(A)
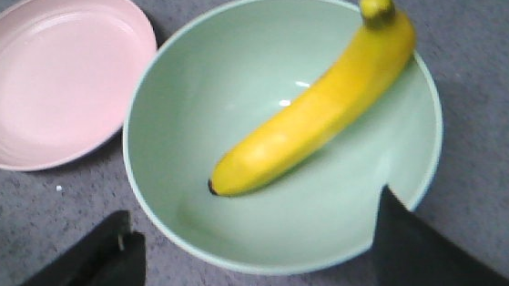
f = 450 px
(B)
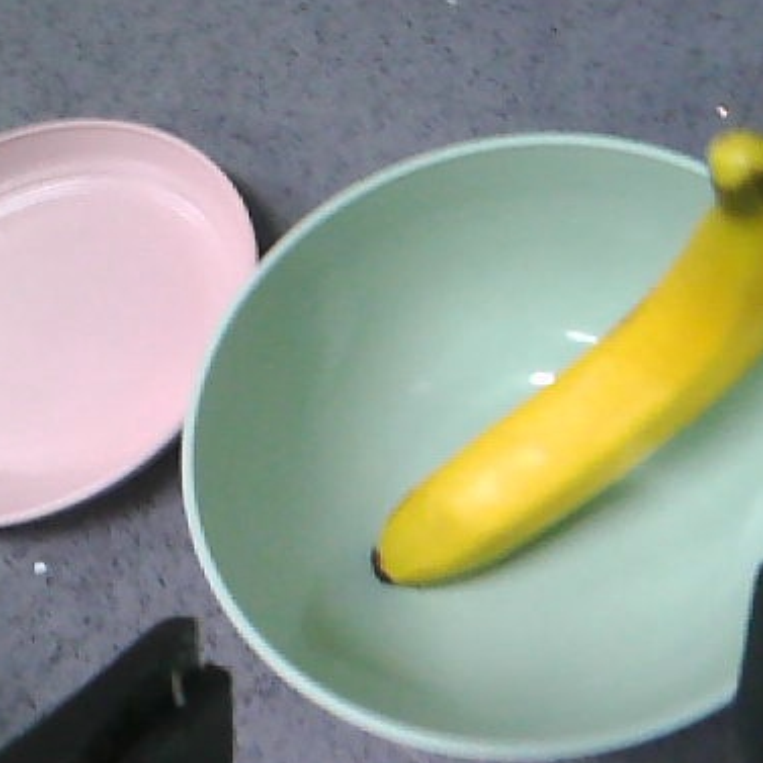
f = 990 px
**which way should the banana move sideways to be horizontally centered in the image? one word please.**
left

